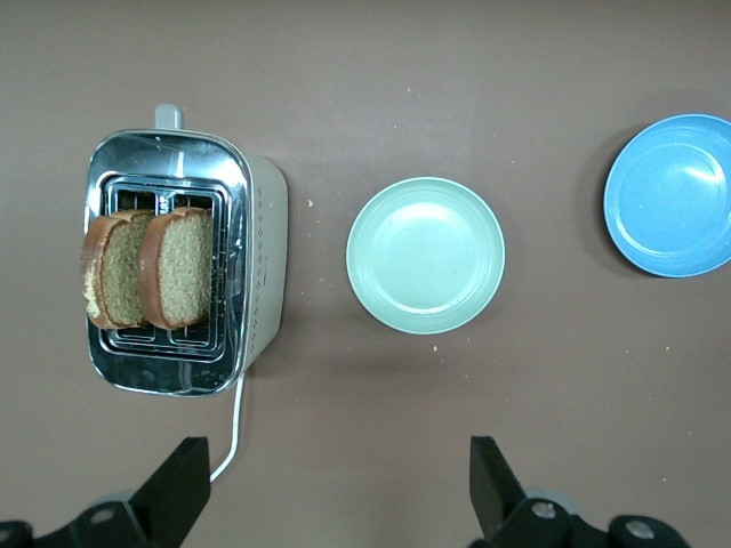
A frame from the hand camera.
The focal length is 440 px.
1. Tell me the distance from the camera to the toaster @ (263, 263). Give it in centimetres. No need to be exact.
45 cm
2. Tell me the distance from the camera to the spot at (248, 231). Give it in centimetres. No need to be exact.
40 cm
3. Tell me the distance from the camera to the spot at (8, 282). Give it in centimetres. No need to be exact.
60 cm
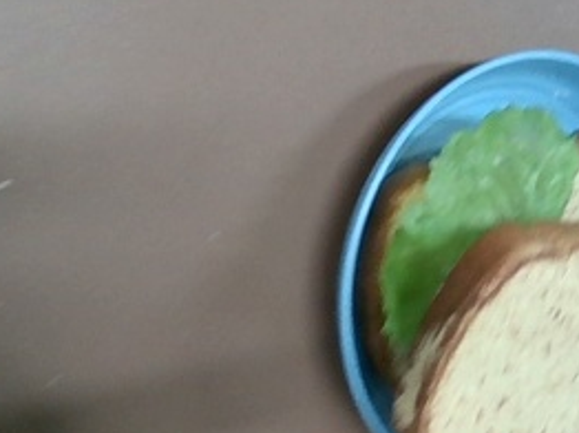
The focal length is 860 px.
4. Tell me the distance from the camera to the sandwich @ (544, 347). Give it in centimetres. No need to be exact.
34 cm
5. Tell me the distance from the camera to the spot at (401, 352). Give it in centimetres. No need to be exact.
34 cm
6. Tell me the distance from the camera to the blue plate @ (531, 71). Give it in centimetres. No need to be exact.
38 cm
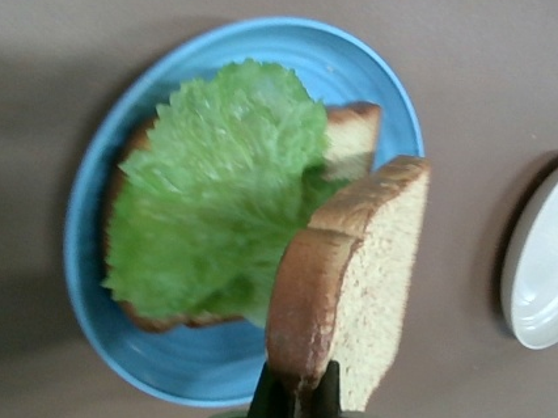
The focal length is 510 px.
7. Tell me the distance from the camera to the ruffled lettuce leaf @ (211, 201). Give it in centimetres. No need to be exact.
23 cm
8. Tell me the distance from the camera to the spot at (38, 307). Give it in centimetres. No need to be exact.
23 cm
9. Tell me the distance from the camera to the spot at (187, 285). Give it in centimetres. No need to be exact.
24 cm
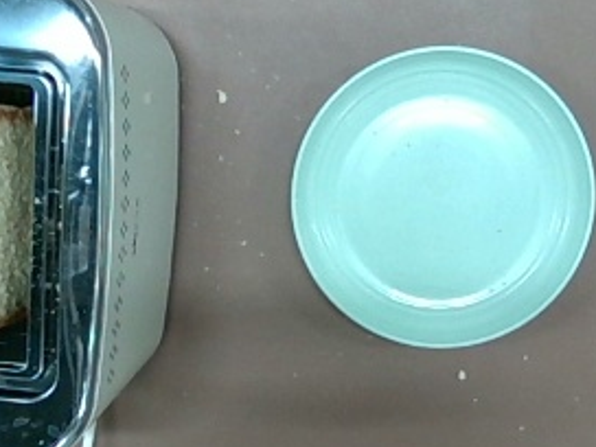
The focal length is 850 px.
10. Tell me the distance from the camera to the mint-green plate @ (443, 196). Give it in centimetres. No need to be exact.
57 cm
11. Tell me the distance from the camera to the silver toaster @ (130, 213). Give it in centimetres. No need to be exact.
46 cm
12. Tell me the distance from the camera to the spot at (551, 404). Give it in centimetres. No need to be exact.
59 cm
